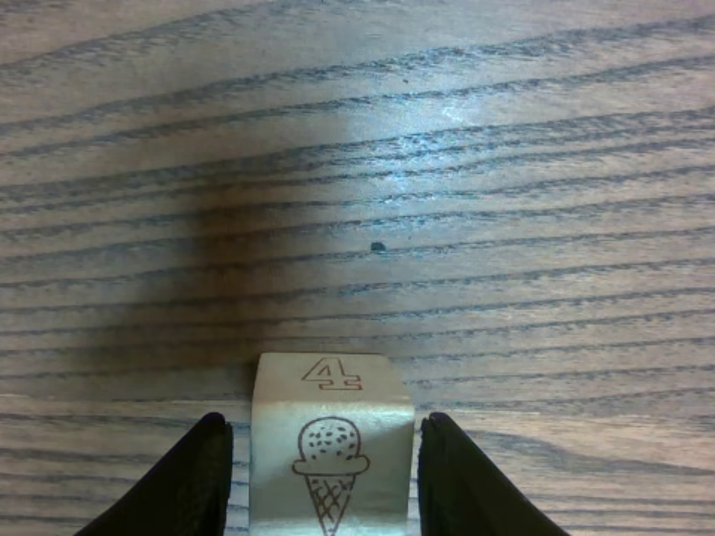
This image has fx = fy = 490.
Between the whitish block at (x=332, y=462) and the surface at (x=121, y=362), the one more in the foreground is the whitish block at (x=332, y=462).
